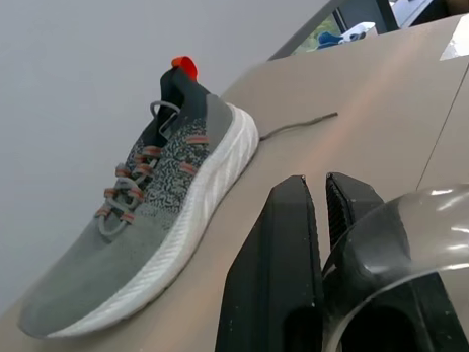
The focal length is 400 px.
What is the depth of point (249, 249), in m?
0.072
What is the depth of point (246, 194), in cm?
36.3
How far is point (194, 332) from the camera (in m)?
0.263
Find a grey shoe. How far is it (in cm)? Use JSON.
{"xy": [198, 143], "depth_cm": 35.7}
